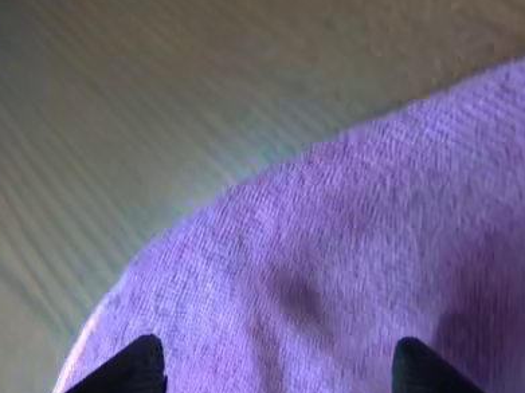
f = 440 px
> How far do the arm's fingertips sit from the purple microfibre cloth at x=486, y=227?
The gap is 2.2 inches.
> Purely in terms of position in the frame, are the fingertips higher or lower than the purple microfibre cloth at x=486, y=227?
In the frame, the fingertips appear lower than the purple microfibre cloth at x=486, y=227.
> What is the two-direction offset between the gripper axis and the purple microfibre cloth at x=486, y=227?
Move 1.8 inches to the right and 1.1 inches up.
